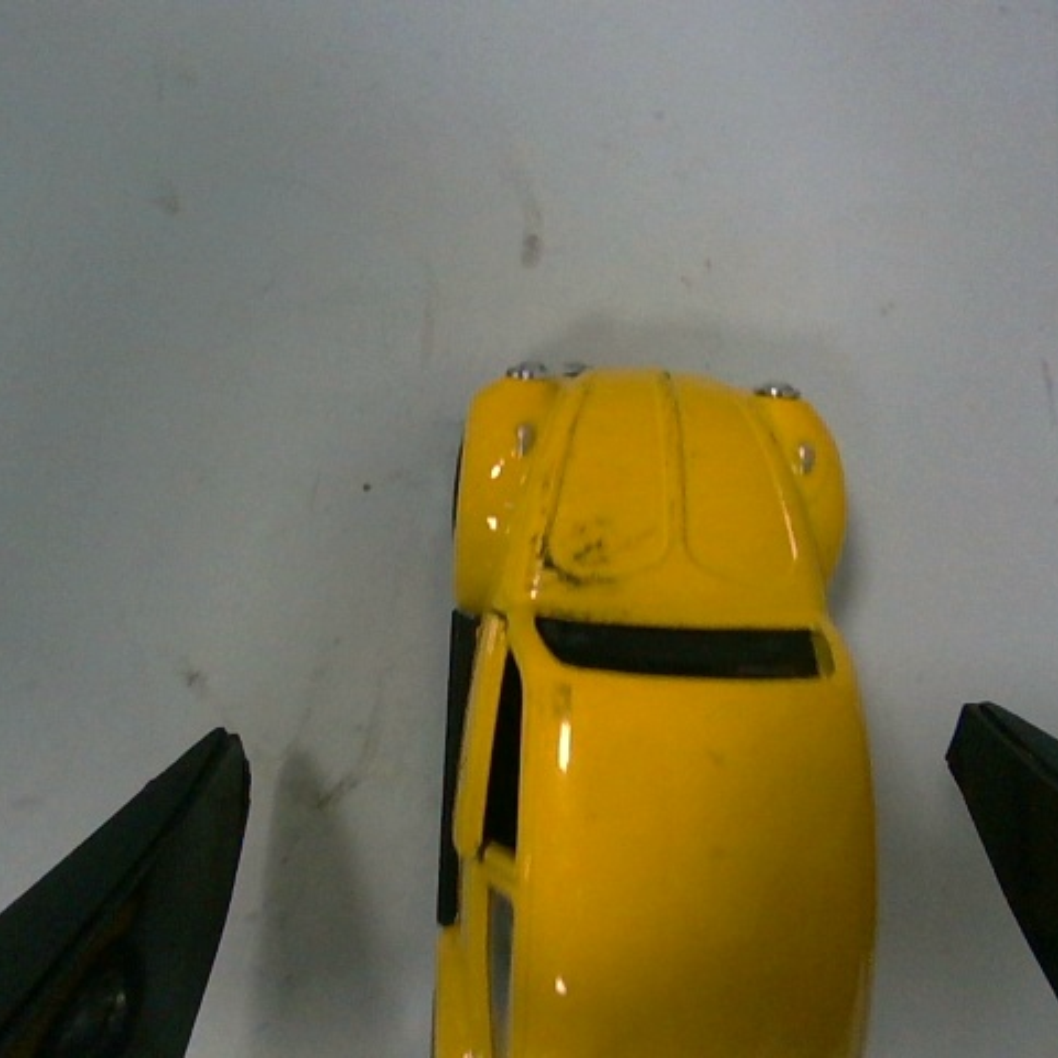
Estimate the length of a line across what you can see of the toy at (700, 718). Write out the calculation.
Real size: about 4.8 cm
Edge pixels: (447, 709), (861, 724)
Size in the image = sqrt((861 - 447)^2 + (724 - 709)^2) = 414 px
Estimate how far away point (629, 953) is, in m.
0.08
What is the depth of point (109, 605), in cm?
11.8
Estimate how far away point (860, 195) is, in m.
0.15
